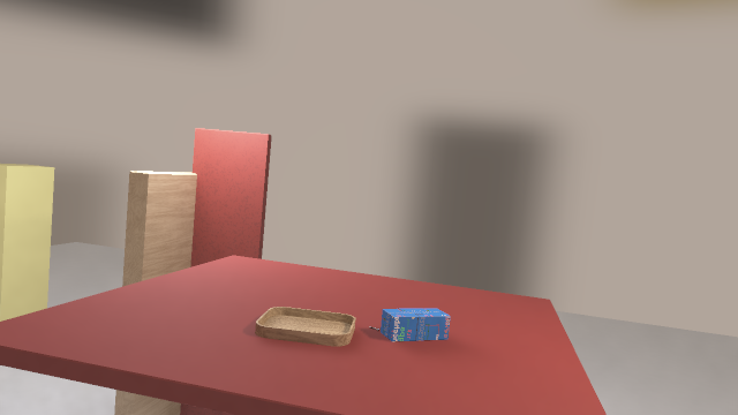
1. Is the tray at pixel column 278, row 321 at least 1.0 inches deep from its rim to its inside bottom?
no
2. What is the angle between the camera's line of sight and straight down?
86°
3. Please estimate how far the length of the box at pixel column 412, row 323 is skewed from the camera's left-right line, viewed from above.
22°
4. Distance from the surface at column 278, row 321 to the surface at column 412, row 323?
10.2 inches
